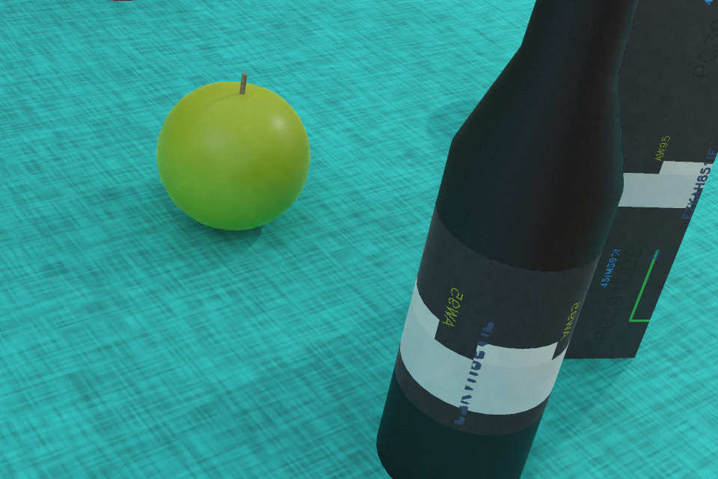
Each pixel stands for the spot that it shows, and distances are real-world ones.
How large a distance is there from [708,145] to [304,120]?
10.54 inches

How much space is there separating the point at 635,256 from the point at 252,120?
18.3 centimetres

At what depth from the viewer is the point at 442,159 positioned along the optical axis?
664mm

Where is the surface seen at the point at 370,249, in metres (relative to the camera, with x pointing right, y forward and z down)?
(0.006, 0.576, 0.005)

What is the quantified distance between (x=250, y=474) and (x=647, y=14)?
229mm

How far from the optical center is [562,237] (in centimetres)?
37.2

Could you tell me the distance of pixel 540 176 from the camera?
0.363 m

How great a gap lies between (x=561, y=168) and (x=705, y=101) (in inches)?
5.02

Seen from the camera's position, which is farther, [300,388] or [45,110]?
[45,110]

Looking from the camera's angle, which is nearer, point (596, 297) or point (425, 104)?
point (596, 297)

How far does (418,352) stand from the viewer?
1.371ft

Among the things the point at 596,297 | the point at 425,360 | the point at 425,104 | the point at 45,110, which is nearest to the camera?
the point at 425,360

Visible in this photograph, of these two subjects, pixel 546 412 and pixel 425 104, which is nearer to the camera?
pixel 546 412

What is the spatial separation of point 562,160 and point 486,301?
57 millimetres

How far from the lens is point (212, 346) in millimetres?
496

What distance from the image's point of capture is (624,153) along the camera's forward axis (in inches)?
18.37

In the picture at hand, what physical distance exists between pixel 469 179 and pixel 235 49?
1.280 ft

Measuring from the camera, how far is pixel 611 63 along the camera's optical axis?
0.356 m

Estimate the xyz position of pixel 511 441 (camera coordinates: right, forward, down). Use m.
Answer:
(0.056, 0.427, 0.075)

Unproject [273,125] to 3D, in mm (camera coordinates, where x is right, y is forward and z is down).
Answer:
(-40, 534, -53)

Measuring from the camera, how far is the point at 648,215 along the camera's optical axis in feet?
1.606

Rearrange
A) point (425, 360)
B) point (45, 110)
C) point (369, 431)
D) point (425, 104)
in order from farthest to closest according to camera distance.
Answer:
point (425, 104) → point (45, 110) → point (369, 431) → point (425, 360)

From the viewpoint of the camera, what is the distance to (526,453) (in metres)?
0.444
